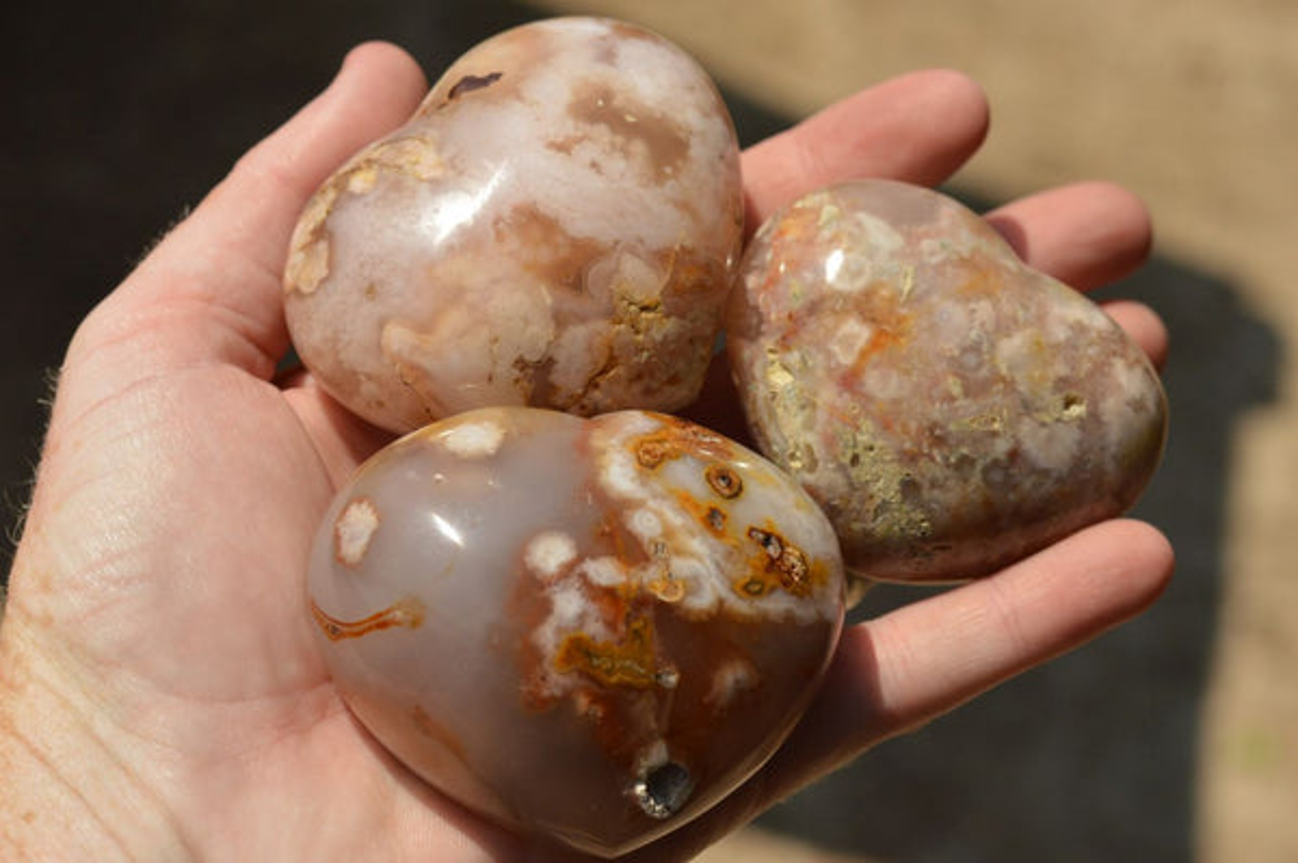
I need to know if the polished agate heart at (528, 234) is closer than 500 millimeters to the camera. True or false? true
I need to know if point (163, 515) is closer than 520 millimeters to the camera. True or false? true
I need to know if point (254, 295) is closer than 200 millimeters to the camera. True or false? false
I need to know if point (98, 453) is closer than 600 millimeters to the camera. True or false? true
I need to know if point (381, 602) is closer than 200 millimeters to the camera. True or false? false
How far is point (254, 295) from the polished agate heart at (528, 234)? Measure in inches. roughly 1.9 inches
